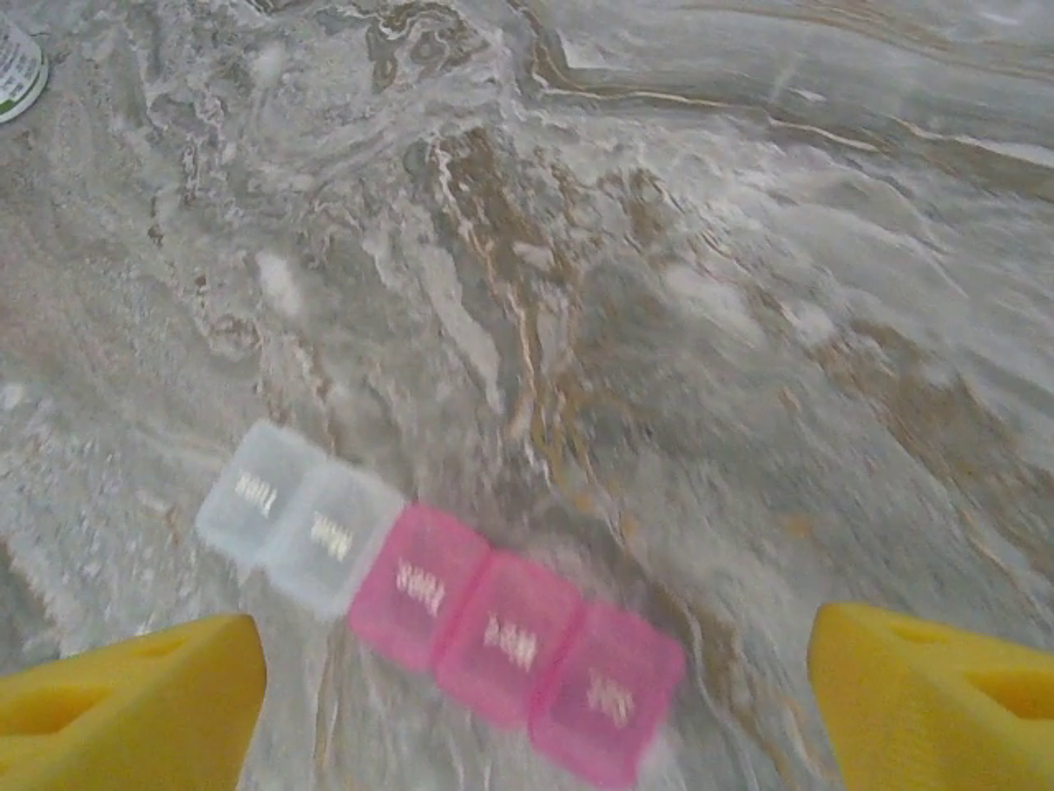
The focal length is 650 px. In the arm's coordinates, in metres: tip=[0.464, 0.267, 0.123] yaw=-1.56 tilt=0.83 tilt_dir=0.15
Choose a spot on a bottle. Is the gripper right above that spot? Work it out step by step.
Bottle: at (30, 66)
Spot straight below the gripper: (583, 642)
Gap right in the image ≈ -0.239 m
Gap up in the image ≈ 0.250 m
Image right, in the arm's axes = (cos(yaw), sin(yaw)) = (cos(-1.56), sin(-1.56)) = (0.011, -1.000)
Image up, in the arm's axes = (-sin(yaw), cos(yaw)) = (1.000, 0.011)
Move = gap right × image right + gap up × image up = -0.239 × (0.011, -1.000) + 0.250 × (1.000, 0.011) = (0.247, 0.242) m
Goal = tip + move = (0.464, 0.267) + (0.247, 0.242) = (0.711, 0.509) m
Length of the move = √(0.247² + 0.242²) = 0.346 m
Lined up (within 0.02 m)? 0.346 ≥ 0.02, so no
